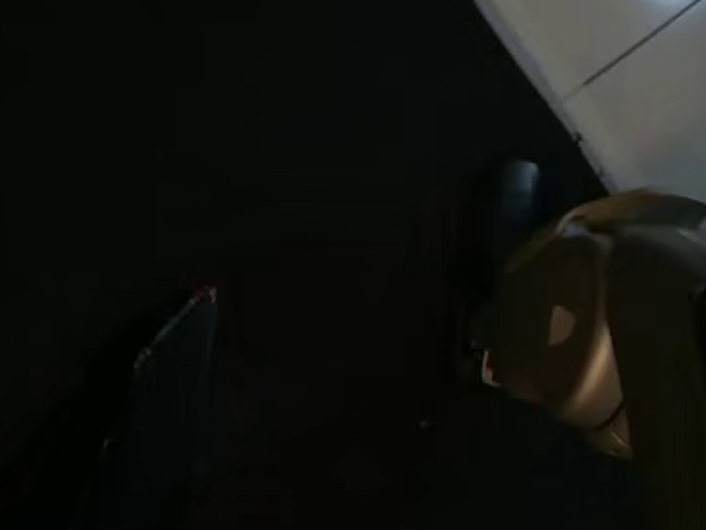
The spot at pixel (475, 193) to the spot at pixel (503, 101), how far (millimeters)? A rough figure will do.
78
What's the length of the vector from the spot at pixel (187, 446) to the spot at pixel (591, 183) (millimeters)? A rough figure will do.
587
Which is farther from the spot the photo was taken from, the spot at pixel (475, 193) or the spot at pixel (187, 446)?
spot at pixel (475, 193)
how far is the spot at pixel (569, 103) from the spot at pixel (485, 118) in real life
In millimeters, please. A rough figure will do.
69
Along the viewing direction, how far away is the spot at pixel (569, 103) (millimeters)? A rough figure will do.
621
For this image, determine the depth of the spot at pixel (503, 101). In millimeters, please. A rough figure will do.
630
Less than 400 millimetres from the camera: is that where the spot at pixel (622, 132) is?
no
